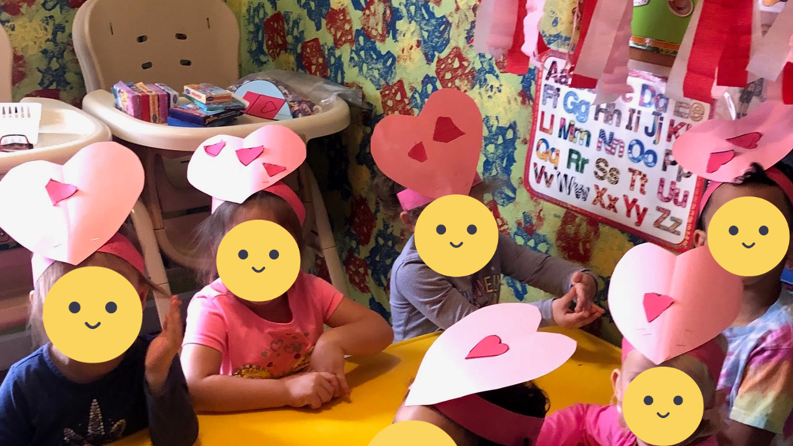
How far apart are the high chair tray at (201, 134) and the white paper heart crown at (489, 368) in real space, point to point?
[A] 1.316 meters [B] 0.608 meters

A

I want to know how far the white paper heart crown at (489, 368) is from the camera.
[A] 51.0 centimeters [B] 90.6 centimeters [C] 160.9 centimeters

C

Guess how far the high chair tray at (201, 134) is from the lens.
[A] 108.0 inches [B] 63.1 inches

A

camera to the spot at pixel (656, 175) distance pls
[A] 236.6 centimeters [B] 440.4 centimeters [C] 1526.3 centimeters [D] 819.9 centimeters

A

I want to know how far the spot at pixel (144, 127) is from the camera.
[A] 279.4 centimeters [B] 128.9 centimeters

A

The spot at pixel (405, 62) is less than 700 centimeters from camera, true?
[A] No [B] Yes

B

